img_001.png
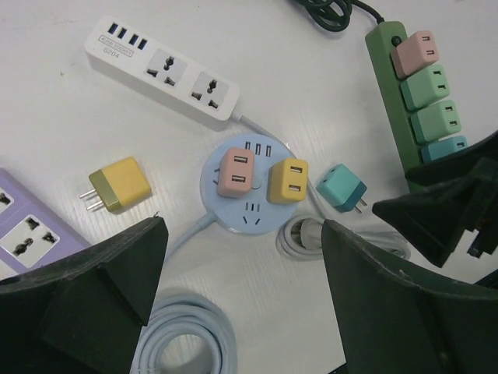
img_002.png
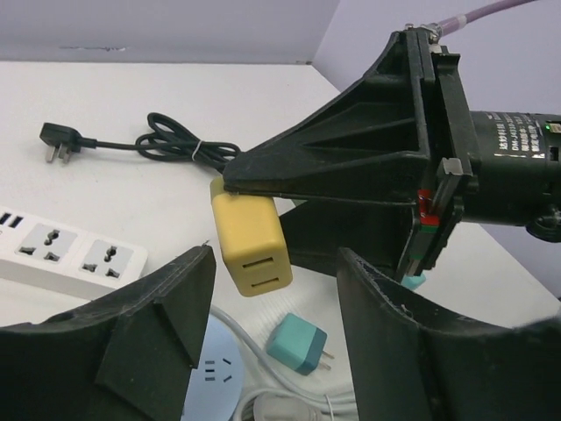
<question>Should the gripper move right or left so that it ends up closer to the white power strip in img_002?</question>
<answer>Left</answer>
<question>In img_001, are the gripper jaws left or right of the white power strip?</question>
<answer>Right</answer>
